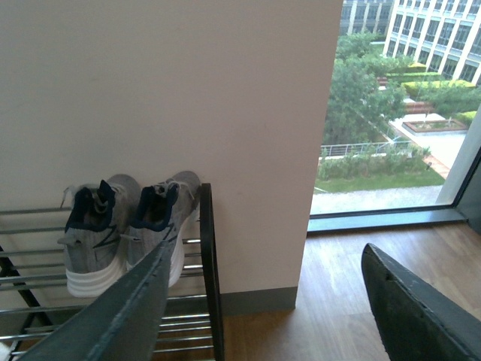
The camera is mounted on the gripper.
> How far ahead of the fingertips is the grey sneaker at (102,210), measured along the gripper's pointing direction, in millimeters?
~315mm
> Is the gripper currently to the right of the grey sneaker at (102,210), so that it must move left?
yes
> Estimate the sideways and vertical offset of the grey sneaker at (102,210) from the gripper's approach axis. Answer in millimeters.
left 230mm; down 205mm
